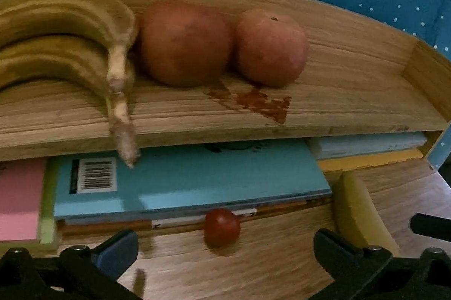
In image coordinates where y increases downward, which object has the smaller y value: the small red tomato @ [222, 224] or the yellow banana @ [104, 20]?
the yellow banana
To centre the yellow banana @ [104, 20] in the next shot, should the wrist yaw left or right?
left
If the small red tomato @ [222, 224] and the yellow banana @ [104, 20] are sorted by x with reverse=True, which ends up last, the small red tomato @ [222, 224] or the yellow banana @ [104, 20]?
the yellow banana
